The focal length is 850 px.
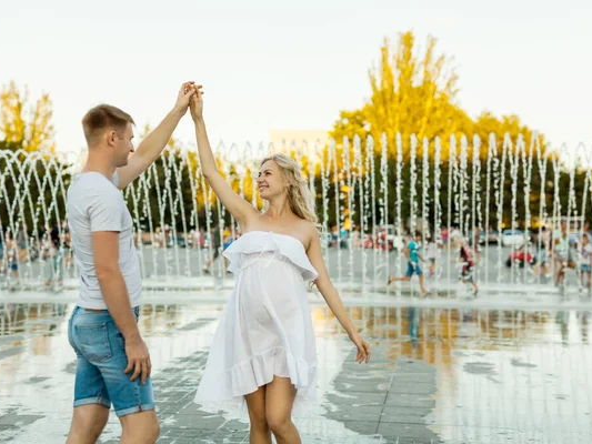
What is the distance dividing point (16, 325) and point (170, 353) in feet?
10.7

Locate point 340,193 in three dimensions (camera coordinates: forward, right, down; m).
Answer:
(61.80, 3.22, -2.06)

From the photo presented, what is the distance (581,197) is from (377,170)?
724 inches

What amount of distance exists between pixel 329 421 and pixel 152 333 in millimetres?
4762

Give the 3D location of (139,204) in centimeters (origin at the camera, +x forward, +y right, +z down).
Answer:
(5094, -936, -103)

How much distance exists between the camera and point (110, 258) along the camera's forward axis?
3114 millimetres

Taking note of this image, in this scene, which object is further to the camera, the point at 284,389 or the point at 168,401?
the point at 168,401

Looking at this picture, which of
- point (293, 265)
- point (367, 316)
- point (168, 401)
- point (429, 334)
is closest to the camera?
point (293, 265)

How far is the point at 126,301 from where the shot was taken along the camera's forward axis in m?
3.15

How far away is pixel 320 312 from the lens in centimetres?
1251

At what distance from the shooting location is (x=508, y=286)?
1811 cm

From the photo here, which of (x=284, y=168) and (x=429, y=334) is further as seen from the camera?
(x=429, y=334)

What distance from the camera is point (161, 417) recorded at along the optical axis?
570 centimetres

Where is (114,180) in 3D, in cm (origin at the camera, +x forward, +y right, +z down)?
(351, -75, -17)

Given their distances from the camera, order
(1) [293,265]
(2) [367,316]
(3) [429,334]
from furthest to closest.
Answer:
(2) [367,316] > (3) [429,334] > (1) [293,265]

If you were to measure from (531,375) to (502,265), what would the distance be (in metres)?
23.4

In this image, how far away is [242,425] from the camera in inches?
216

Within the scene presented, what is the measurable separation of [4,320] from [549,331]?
23.1 ft

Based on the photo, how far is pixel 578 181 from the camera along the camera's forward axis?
53.4 meters

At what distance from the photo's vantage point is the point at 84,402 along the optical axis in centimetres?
335

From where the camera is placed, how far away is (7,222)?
47.2 meters

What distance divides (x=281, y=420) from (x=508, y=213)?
48.2m

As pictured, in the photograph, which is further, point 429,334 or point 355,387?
point 429,334
